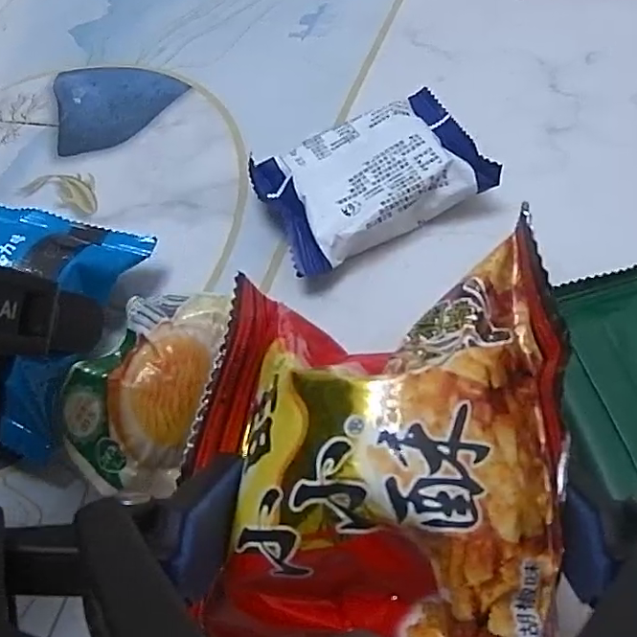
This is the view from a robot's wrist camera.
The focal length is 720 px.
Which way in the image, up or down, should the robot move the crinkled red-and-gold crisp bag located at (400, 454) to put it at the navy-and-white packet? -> up
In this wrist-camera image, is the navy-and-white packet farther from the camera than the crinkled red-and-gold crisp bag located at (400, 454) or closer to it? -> farther
